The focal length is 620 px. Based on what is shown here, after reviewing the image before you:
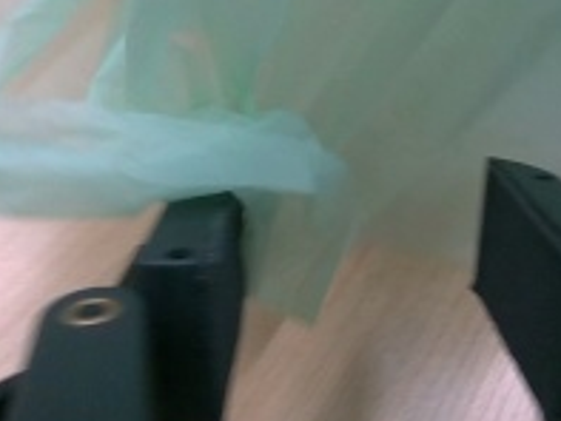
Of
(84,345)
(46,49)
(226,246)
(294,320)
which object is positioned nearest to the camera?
(84,345)

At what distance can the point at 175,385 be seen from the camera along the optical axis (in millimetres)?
82

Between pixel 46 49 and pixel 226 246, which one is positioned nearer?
pixel 226 246

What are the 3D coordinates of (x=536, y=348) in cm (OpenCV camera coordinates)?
(3.6, 2.0, 8.6)

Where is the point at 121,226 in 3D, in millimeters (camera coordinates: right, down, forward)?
(-39, 4, 155)

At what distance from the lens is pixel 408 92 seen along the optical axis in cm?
10.8

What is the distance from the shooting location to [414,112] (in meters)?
0.11

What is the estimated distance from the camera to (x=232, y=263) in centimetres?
9.2

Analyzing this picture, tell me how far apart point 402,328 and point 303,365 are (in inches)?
1.00

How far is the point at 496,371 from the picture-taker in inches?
5.60

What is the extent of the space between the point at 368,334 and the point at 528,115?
0.223 ft

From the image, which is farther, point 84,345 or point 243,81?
point 243,81

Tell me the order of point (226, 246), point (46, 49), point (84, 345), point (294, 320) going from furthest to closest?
point (46, 49), point (294, 320), point (226, 246), point (84, 345)

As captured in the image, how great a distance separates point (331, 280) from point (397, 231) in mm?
21

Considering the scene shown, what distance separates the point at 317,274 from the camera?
0.13 meters

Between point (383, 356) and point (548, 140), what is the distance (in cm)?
6.7

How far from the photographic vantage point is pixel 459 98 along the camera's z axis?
107 millimetres

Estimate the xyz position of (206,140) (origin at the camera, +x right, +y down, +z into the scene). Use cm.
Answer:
(-1.1, -1.1, 9.7)

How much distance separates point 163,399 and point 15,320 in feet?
0.25

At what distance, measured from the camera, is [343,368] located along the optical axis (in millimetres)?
142

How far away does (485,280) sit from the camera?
4.10 inches

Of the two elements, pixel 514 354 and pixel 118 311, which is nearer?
pixel 118 311

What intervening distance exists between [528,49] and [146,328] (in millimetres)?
74
